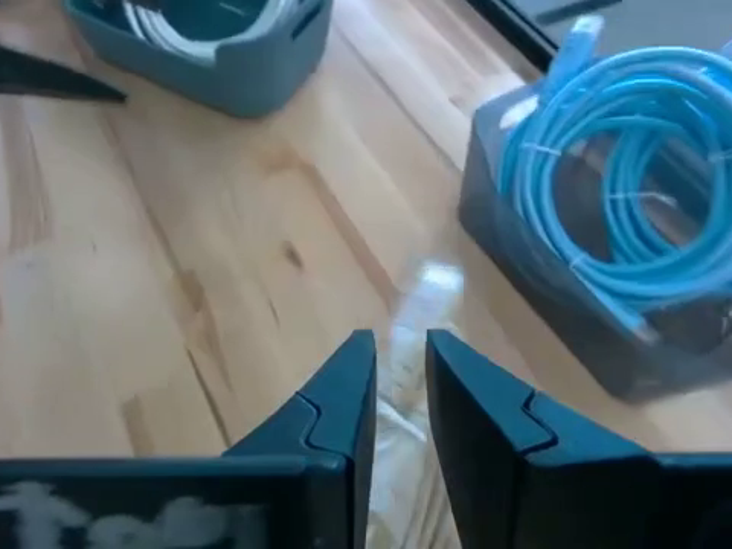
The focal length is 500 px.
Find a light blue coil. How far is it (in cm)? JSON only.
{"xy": [659, 93], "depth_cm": 27.4}
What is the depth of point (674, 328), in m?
0.26
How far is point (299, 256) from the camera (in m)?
0.33
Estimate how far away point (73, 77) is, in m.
0.16
